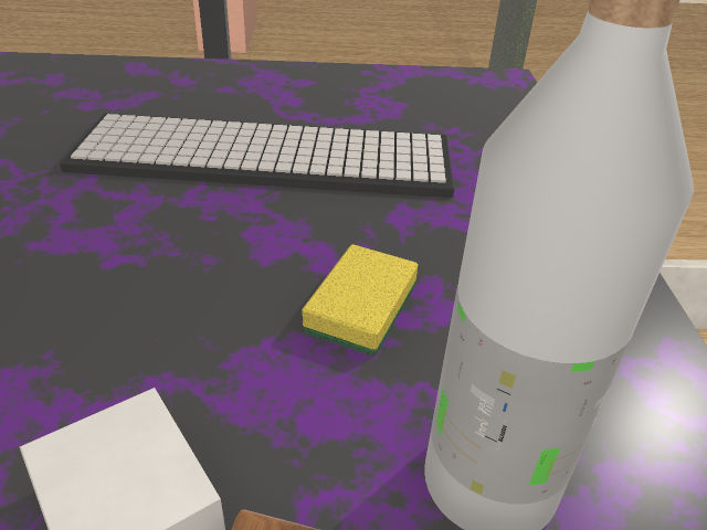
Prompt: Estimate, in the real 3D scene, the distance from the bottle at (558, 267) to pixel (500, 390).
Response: 8.0cm

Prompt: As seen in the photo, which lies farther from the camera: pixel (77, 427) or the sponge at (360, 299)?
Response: The sponge at (360, 299)

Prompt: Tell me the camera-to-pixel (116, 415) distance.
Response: 38.7cm

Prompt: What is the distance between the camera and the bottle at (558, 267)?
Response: 25.5cm

